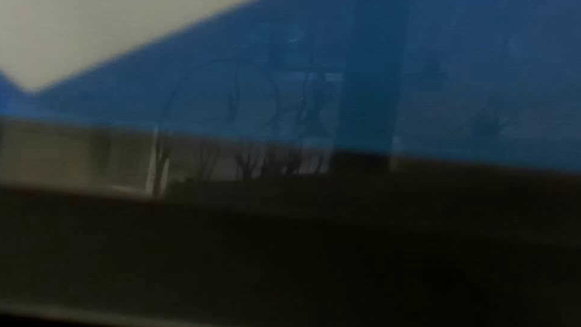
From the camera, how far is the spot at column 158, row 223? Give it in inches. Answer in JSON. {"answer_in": 2.1}
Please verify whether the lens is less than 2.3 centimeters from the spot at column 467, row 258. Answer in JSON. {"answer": false}
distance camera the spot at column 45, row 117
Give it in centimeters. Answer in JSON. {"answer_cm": 5.6}
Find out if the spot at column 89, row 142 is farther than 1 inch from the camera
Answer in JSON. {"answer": true}
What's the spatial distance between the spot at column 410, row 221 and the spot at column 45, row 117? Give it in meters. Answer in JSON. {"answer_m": 0.046}
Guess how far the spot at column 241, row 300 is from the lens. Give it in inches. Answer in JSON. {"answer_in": 2.1}
